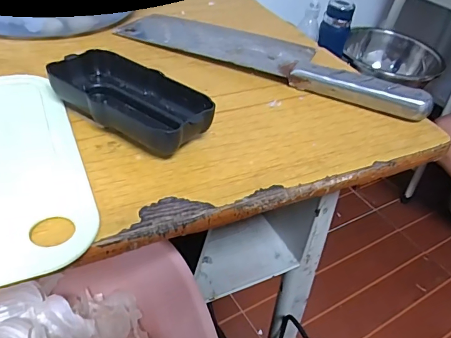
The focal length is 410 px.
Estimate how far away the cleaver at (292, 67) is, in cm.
36.7
